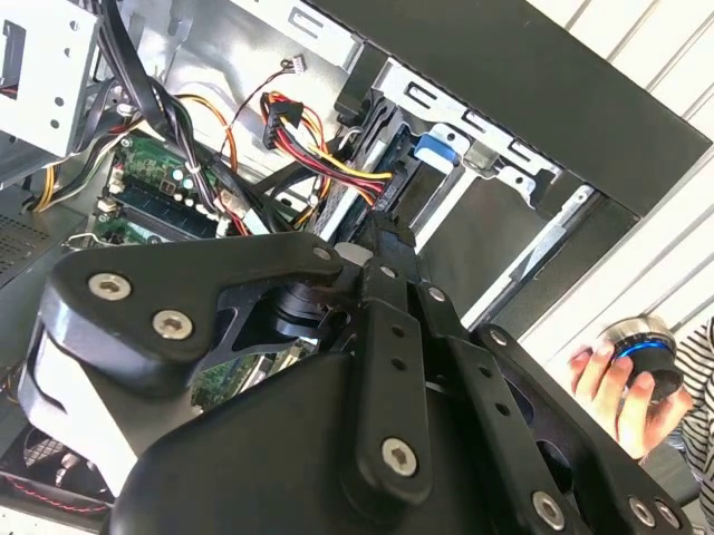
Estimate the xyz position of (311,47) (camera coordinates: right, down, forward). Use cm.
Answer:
(-1.5, -7.6, 15.4)

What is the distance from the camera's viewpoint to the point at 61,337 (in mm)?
65

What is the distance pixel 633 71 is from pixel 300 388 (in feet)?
1.16

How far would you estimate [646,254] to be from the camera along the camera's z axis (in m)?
0.39

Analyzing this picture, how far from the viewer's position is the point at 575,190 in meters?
0.18

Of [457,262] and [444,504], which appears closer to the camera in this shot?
[444,504]

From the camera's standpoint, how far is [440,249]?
343 mm

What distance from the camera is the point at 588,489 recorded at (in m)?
0.09

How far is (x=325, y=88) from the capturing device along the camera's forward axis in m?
0.32

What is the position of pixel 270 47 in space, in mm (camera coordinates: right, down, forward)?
(-59, -152, 307)

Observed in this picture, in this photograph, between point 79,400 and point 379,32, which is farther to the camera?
point 379,32

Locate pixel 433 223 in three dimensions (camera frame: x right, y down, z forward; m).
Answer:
(0.036, -0.019, 0.204)

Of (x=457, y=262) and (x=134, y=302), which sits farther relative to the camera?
(x=457, y=262)

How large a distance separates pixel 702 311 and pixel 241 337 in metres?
0.48

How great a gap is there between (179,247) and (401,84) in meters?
0.11

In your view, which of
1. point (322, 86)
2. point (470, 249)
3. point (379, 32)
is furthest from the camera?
point (322, 86)

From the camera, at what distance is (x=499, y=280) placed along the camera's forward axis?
204 millimetres

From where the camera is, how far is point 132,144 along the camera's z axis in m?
0.33

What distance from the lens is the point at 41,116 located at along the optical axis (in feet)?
0.58

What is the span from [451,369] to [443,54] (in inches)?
4.27

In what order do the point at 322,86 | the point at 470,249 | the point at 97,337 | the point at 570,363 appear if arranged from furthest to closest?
the point at 570,363, the point at 322,86, the point at 470,249, the point at 97,337

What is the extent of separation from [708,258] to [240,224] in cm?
40.2

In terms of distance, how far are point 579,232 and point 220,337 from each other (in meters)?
0.15
